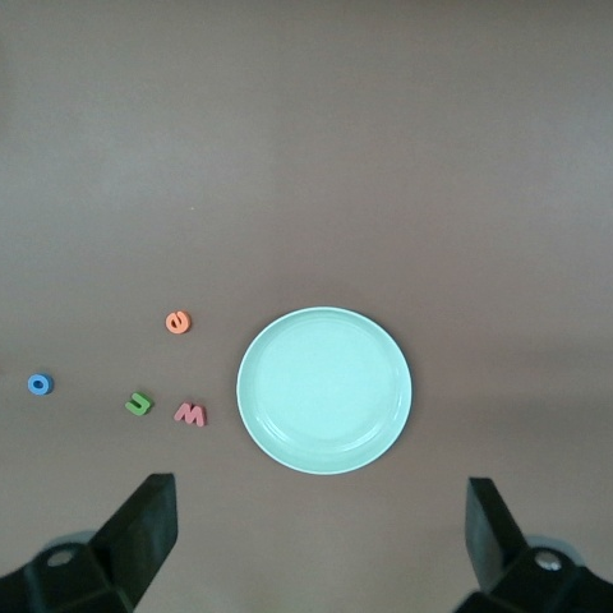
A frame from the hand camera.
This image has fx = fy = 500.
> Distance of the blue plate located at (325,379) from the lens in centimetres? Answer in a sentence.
The camera sees the blue plate located at (325,379) at a depth of 58.1cm.
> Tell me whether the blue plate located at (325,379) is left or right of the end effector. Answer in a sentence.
Compared with the jaws, the blue plate located at (325,379) is off to the left.
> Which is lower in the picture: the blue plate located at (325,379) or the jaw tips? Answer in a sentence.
The jaw tips are lower in the picture.
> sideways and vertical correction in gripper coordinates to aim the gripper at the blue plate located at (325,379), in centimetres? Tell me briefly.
The gripper should go 2.4cm to the left and 7.2cm down.
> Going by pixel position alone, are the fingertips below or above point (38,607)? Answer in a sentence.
In the camera image, the fingertips are above point (38,607).
